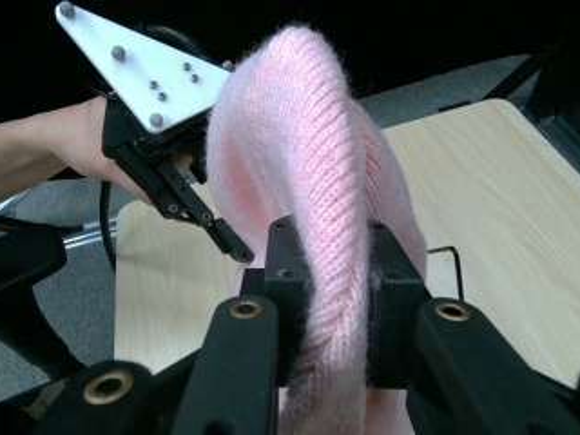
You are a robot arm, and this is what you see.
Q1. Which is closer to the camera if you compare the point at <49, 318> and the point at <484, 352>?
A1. point at <484, 352>

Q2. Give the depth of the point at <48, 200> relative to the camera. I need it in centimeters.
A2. 148.1

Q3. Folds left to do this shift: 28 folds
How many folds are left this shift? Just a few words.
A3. 28 folds

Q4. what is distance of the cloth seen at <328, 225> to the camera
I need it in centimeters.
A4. 8.0

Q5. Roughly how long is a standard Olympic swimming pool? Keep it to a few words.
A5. 50 metres

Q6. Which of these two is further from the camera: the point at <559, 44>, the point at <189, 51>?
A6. point at <559, 44>

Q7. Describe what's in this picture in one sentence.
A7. A black gripper holds a pink knitted item above a light wood tabletop, with a person's hand and another black device with a white marker plate beside it.

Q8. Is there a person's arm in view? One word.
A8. Yes

